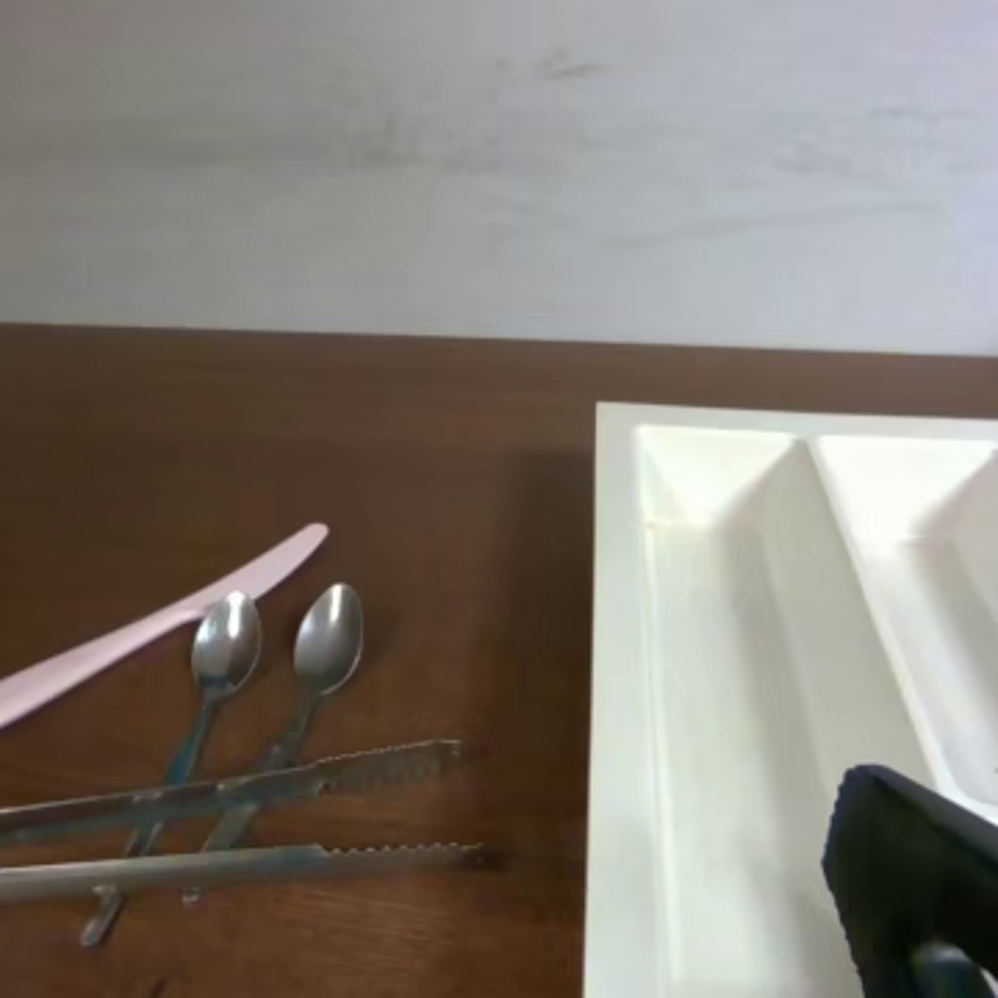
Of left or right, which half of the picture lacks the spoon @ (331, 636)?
Right
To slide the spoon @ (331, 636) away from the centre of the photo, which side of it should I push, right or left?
Right
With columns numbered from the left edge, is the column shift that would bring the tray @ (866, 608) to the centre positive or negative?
Negative
